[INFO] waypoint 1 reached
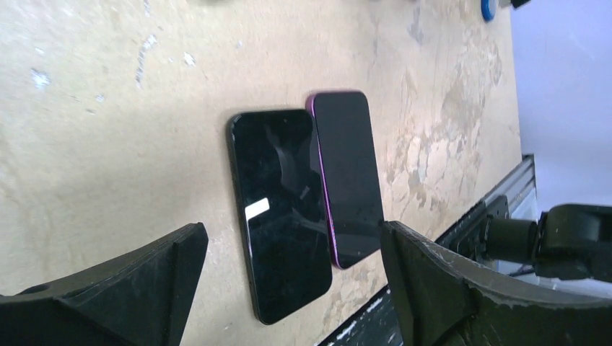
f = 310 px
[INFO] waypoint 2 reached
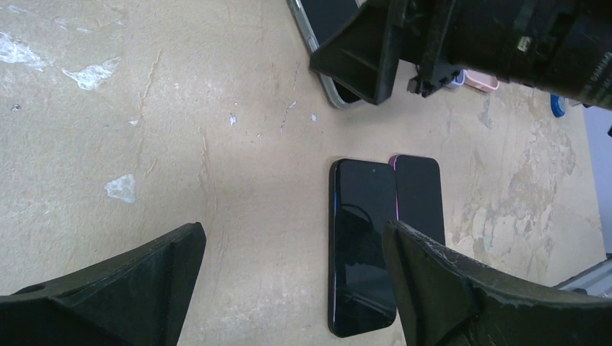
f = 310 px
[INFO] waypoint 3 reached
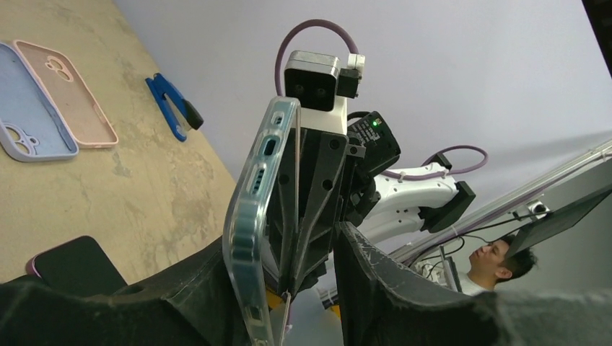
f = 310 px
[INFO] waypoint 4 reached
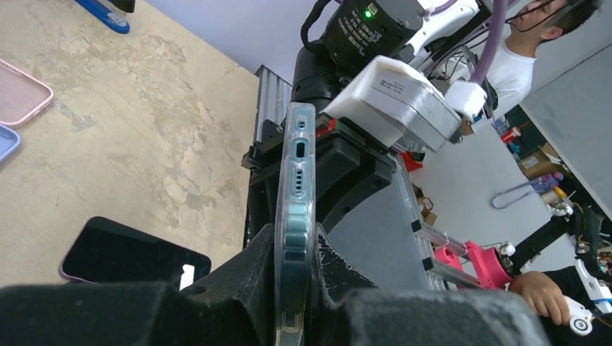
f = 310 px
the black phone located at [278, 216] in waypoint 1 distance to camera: 21.6 cm.
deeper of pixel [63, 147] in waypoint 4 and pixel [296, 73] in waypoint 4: Pixel [63, 147] in waypoint 4.
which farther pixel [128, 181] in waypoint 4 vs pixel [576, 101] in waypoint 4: Pixel [576, 101] in waypoint 4.
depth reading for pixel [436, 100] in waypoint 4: 16.2 cm.
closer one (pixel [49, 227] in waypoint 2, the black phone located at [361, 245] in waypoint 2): Pixel [49, 227] in waypoint 2.
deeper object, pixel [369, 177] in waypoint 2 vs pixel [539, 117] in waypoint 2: Pixel [539, 117] in waypoint 2.
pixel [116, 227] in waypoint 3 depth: 37.3 cm.
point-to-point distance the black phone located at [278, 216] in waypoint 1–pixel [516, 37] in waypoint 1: 62.8 cm.
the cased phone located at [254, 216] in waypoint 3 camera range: 8.6 cm.
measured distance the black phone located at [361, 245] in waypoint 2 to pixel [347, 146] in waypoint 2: 8.8 cm.
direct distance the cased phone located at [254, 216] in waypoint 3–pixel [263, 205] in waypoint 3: 0.5 cm.
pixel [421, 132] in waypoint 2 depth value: 33.4 cm.
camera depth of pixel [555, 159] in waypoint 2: 50.6 cm.
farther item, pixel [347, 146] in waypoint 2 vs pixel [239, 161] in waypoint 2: Pixel [347, 146] in waypoint 2.
